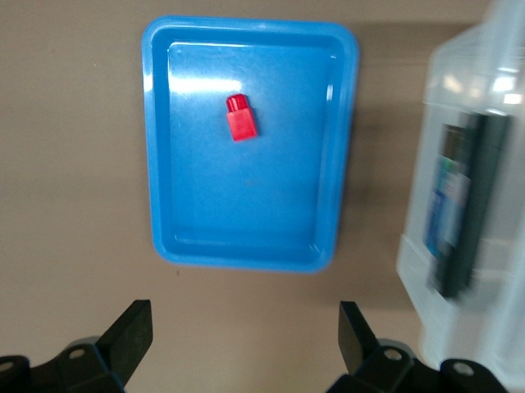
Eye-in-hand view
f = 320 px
The distance between the lens and the blue tray @ [156, 163] is 0.435 metres.
In the gripper's frame, the black clip handle @ [471, 205] sits relative to its pointing line, up or down, at 0.048 metres up.
In the tool frame, the red block @ [240, 118] is offset from the fingertips by 0.021 metres left, 0.145 metres up and 0.257 metres forward.
To aim the arm at the blue tray @ [156, 163], jog it 0.139 metres left and 0.088 metres up.
The depth of the black clip handle @ [471, 205] is 0.274 metres.
Laterally, the black clip handle @ [471, 205] lies away from the gripper tips by 0.189 metres right.
